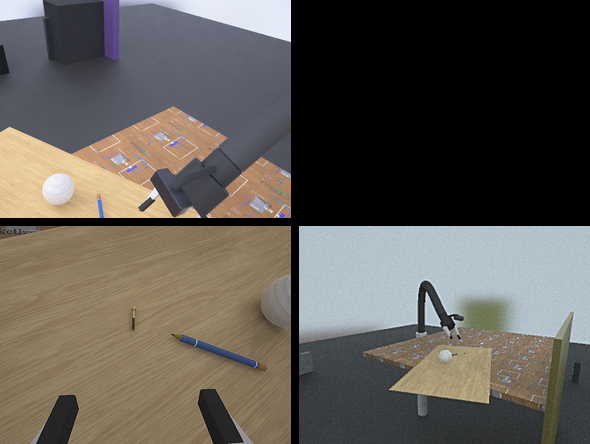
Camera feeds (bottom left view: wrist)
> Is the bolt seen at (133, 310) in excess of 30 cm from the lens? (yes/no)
No.
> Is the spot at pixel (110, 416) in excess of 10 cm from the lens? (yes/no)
Yes.
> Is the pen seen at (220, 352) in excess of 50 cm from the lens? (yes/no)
No.
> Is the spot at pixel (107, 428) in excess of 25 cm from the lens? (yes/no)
No.
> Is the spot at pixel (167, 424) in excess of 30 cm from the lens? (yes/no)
No.
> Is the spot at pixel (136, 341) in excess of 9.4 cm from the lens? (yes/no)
Yes.
